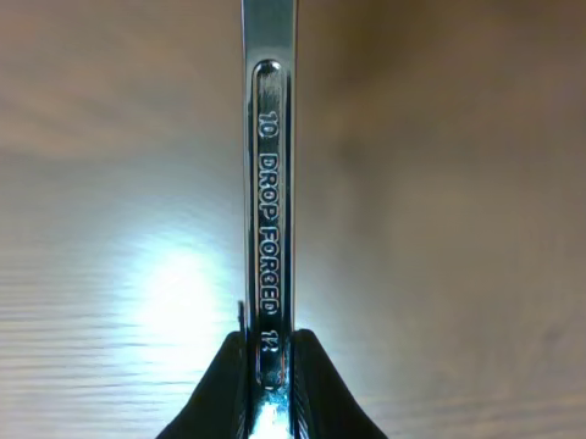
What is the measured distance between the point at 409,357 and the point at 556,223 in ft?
0.26

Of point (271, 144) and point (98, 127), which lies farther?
point (98, 127)

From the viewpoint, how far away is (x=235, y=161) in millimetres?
156

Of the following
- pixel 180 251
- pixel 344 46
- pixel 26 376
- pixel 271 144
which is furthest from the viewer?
pixel 26 376

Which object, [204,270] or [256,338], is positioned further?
[204,270]

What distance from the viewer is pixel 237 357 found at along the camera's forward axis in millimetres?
77

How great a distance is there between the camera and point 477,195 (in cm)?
15.7

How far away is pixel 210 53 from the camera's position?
144 millimetres

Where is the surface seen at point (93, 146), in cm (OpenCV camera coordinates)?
(-8.1, -3.0, 15.6)

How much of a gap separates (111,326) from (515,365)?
7.19 inches

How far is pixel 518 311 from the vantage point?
171mm

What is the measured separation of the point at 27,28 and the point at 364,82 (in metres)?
0.13

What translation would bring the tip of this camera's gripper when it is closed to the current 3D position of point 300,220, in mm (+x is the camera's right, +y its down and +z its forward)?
(10, -34, 67)

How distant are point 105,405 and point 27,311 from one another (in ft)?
0.20

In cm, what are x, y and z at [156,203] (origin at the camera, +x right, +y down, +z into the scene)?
(-5.7, -0.7, 16.2)

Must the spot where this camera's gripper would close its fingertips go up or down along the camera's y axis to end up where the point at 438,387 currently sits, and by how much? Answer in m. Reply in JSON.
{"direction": "down", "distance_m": 0.042}

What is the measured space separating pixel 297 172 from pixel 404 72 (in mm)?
52

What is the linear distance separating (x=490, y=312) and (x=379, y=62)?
11.2 cm

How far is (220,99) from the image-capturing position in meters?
0.15

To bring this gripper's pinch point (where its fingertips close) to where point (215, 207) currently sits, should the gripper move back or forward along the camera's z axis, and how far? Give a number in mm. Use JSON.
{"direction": "forward", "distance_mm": 67}

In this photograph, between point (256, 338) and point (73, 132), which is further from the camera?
point (73, 132)

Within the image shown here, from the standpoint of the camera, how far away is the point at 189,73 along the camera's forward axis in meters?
0.15

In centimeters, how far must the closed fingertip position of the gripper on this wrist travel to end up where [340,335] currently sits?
8.9

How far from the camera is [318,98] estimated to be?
0.15 meters

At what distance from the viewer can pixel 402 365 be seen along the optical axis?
181mm

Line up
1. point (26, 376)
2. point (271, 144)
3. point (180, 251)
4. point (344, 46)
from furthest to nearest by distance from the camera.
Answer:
point (26, 376) > point (180, 251) > point (344, 46) > point (271, 144)

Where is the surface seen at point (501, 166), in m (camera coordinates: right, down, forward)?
(0.078, -0.020, 0.153)
